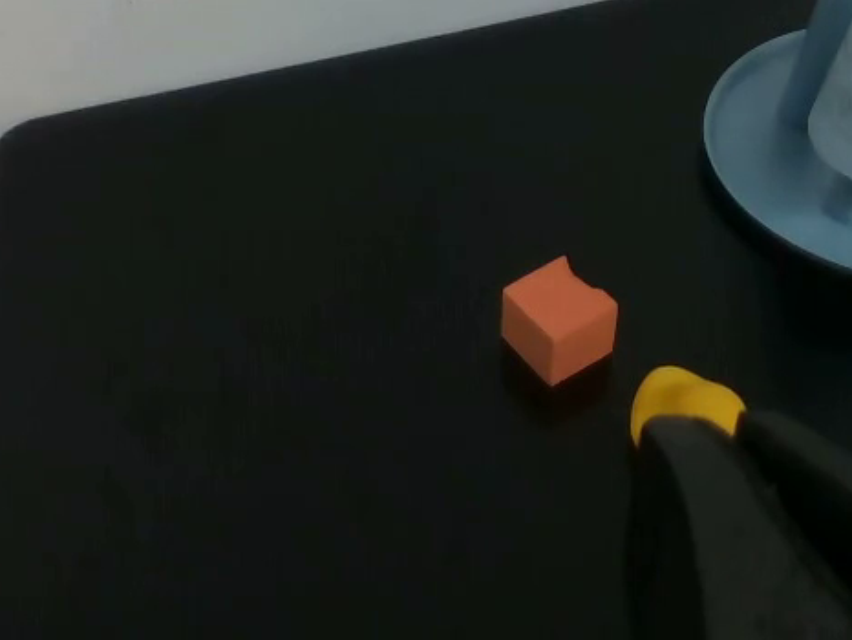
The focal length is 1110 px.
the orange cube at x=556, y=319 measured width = 2 in
